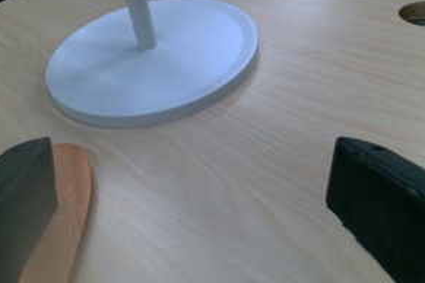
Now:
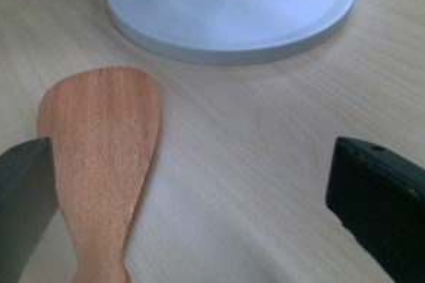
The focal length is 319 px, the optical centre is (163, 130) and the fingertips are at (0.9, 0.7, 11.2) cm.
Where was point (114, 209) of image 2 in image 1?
[49, 280]
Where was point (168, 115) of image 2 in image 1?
[101, 182]
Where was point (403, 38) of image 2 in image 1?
[301, 74]
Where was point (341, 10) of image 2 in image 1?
[246, 58]
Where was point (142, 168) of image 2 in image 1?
[75, 238]
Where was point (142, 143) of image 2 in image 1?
[75, 214]
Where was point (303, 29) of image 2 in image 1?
[216, 81]
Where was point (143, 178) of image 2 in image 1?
[76, 247]
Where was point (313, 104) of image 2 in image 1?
[228, 148]
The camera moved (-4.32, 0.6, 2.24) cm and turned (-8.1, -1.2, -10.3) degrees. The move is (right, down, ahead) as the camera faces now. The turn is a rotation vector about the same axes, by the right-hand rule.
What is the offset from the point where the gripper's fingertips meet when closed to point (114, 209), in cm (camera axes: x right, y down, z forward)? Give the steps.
Match in image 1: (49, 280)
Lens distortion: small
Corrected for the turn = (49, 280) rotated by (8.1, 1.2, 10.3) degrees = (42, 207)
Disparity in x = 42 - 114 = -72 px
Pixels from centre = 42 - 163 = -121 px
Depth = (focal length * move right - pixels from centre * move ahead) / disparity = (319 * (-4.32) - (-121) * 2.24) / (-72) = (-1378.08 - (-271.04)) / (-72) = -1107.04 / (-72) = 15.4 cm
Right of the camera = (x - centre x) * depth / focal length = (114 - 163) * 15.4 / 319 = -2.4 cm
Down from the camera = (y - centre y) * depth / focal length = (209 - 130) * 15.4 / 319 = 3.8 cm
From the fingertips = (right, down, depth) - fingertips = (-2.4, 3.8, 15.4) - (0.9, 0.7, 11.2) = (-3.3, 3.1, 4.2) cm
Between the fingers? no
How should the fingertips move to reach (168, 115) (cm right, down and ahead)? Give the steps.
Match in image 1: (101, 182)
Lens distortion: small
Corrected for the turn = (101, 182) rotated by (8.1, 1.2, 10.3) degrees = (104, 125)
Disparity in x = 104 - 168 = -64 px
Pixels from centre = 104 - 163 = -59 px
Depth = (focal length * move right - pixels from centre * move ahead) / disparity = (319 * (-4.32) - (-59) * 2.24) / (-64) = (-1378.08 - (-132.16)) / (-64) = -1245.92 / (-64) = 19.5 cm
Right of the camera = (x - centre x) * depth / focal length = (168 - 163) * 19.5 / 319 = 0.3 cm
Down from the camera = (y - centre y) * depth / focal length = (115 - 130) * 19.5 / 319 = -0.9 cm
From the fingertips = (right, down, depth) - fingertips = (0.3, -0.9, 19.5) - (0.9, 0.7, 11.2) = (-0.6, -1.6, 8.3) cm
Between the fingers? no
